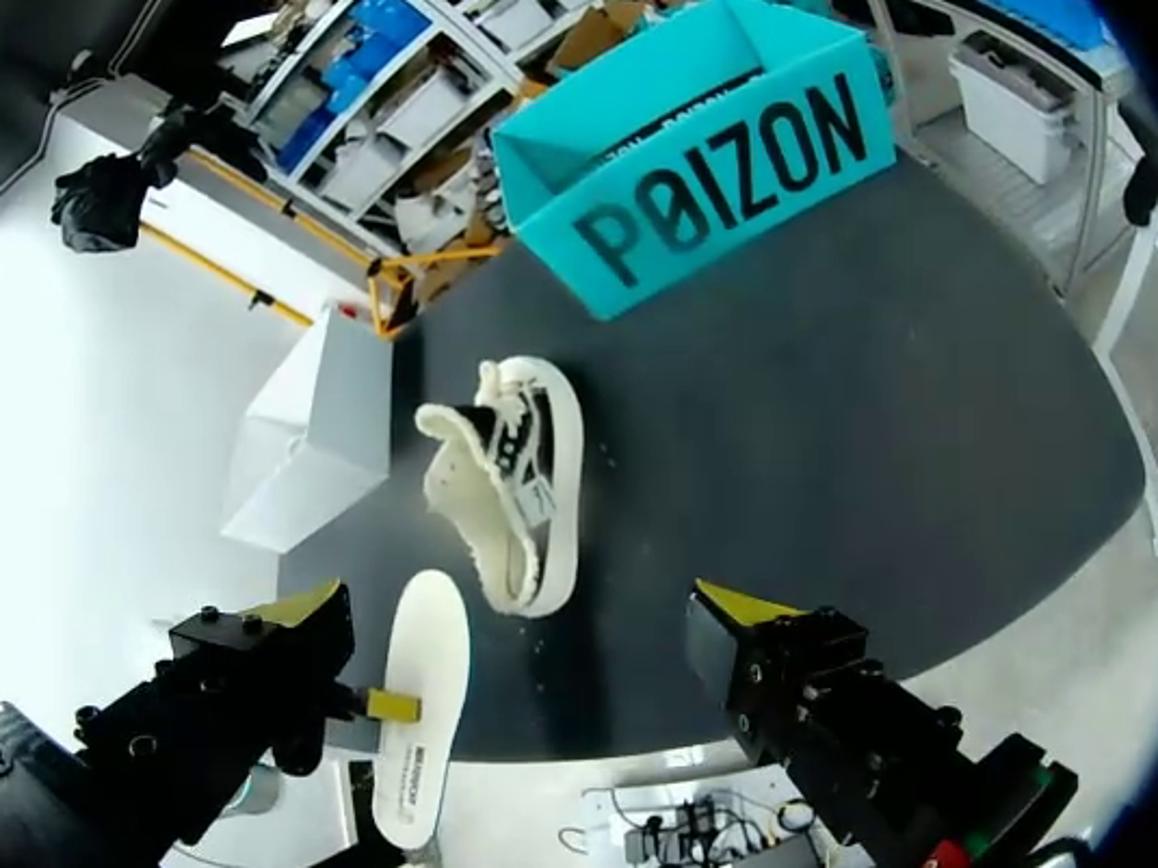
The real width of the shoe at (516,481) is roughly fourteen centimetres.
The z-distance from the camera to the shoe at (516,481) is thirty-seven centimetres.
As far as I can tell, the teal shoebox at (715,165) is thirty-two centimetres from the camera.
In the real world, the longest dimension of the shoe at (516,481) is about twenty-four centimetres.
